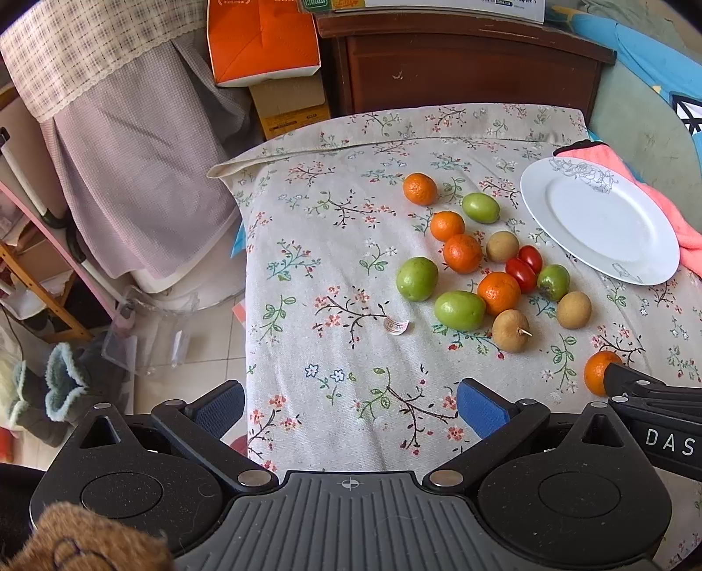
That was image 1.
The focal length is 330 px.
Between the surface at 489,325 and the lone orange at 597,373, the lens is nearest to the lone orange at 597,373.
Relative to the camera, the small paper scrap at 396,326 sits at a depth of 23.1 centimetres.
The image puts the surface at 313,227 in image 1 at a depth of 30.1 centimetres.
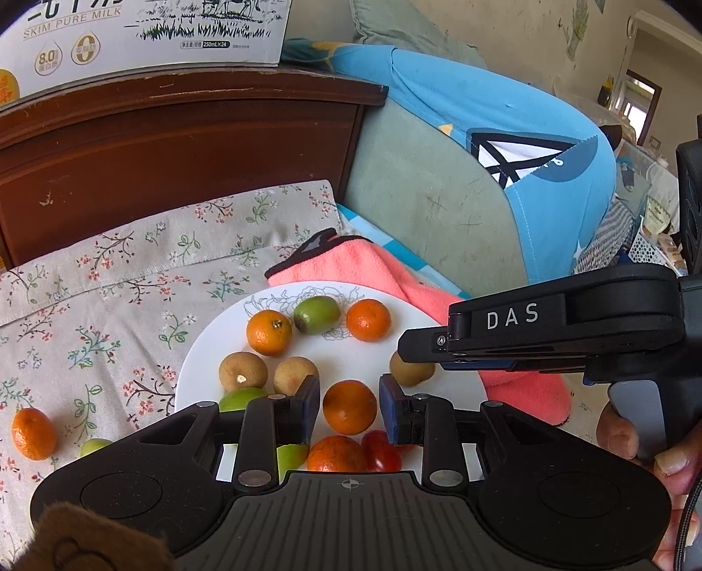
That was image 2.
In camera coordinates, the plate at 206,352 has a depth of 20.2 centimetres.
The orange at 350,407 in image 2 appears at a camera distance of 13.7 centimetres.
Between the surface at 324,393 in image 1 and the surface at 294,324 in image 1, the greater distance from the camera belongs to the surface at 294,324 in image 1.
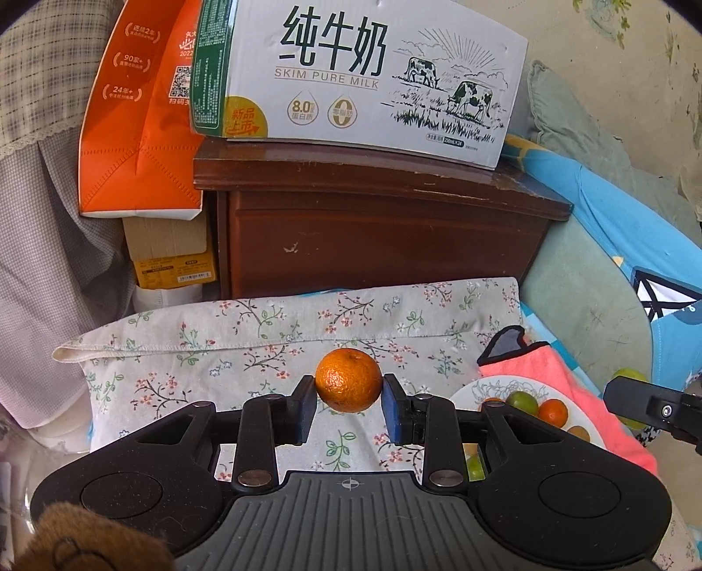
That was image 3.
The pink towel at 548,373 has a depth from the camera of 31.7 centimetres.
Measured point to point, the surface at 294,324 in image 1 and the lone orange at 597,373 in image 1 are 22.1 centimetres apart.
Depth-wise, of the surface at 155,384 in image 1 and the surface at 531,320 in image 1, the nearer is the surface at 531,320 in image 1.
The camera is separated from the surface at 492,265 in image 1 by 25.5 centimetres.
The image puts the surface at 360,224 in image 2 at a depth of 41.4 centimetres.
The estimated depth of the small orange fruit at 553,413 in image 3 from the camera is 26.0 centimetres.
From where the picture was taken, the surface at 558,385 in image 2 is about 22.5 centimetres away.
